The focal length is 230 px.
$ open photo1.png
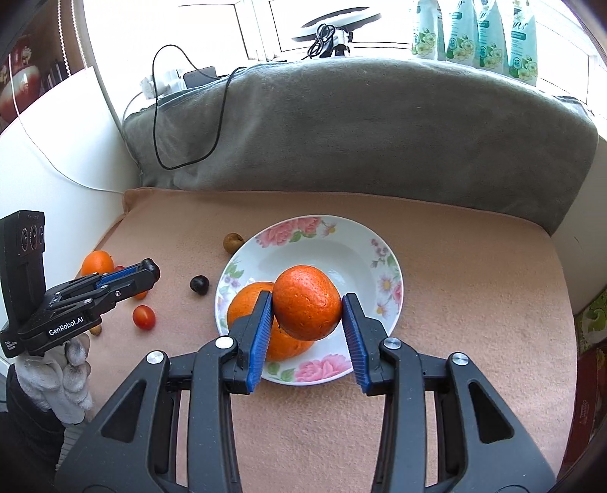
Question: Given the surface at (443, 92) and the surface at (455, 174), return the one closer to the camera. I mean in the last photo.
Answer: The surface at (443, 92)

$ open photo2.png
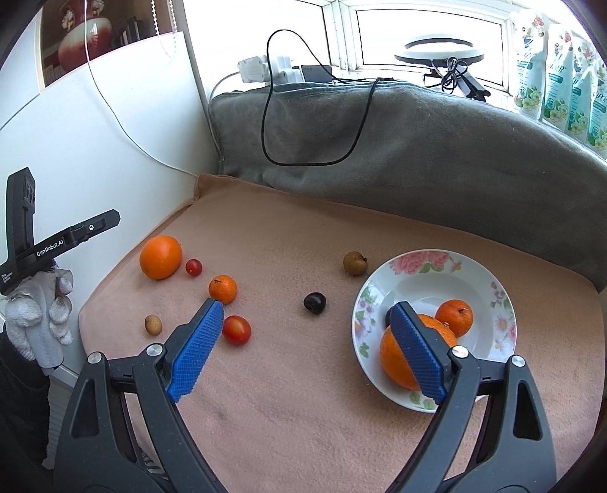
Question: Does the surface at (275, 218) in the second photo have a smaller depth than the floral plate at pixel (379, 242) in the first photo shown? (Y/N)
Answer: N

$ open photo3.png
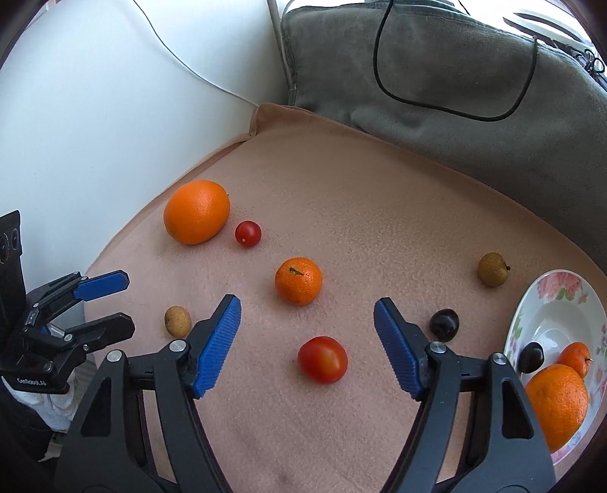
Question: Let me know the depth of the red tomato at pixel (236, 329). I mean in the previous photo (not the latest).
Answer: Approximately 22 centimetres

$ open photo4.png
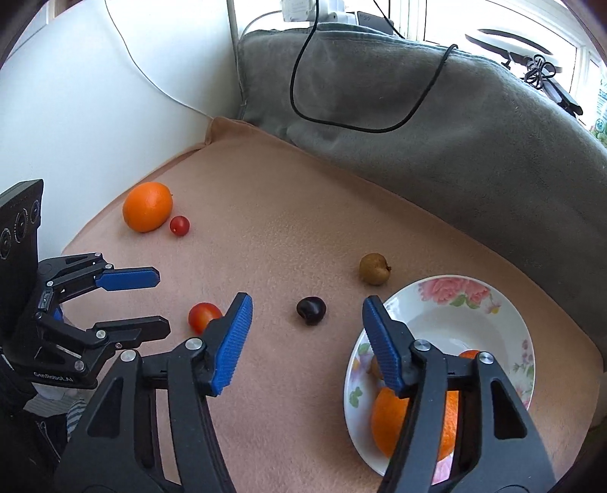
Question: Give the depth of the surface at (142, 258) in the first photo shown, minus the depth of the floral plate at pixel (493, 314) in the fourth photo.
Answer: 18 centimetres

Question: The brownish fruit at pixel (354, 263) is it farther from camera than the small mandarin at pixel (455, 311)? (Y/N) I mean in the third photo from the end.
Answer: Y

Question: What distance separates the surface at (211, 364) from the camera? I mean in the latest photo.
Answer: Approximately 7 centimetres

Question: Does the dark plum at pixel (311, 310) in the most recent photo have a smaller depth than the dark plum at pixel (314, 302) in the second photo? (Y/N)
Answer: Y

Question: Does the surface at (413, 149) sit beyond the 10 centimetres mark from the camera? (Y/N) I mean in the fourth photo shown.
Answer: Y

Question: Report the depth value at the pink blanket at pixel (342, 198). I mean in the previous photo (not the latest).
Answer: Approximately 24 centimetres

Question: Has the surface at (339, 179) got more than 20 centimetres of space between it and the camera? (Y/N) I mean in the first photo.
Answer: Y

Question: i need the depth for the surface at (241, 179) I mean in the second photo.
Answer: Approximately 46 centimetres

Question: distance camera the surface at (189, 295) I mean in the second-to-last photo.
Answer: Approximately 20 centimetres

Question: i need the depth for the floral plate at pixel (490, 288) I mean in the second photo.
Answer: Approximately 20 centimetres

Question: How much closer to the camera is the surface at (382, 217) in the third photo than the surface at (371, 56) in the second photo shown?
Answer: 55 centimetres

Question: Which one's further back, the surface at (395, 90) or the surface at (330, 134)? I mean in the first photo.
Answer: The surface at (330, 134)

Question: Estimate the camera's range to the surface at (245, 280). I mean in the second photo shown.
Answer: Approximately 30 centimetres

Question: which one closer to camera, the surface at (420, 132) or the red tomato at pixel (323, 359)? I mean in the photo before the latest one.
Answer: The red tomato at pixel (323, 359)

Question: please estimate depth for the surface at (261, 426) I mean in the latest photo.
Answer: Approximately 13 centimetres

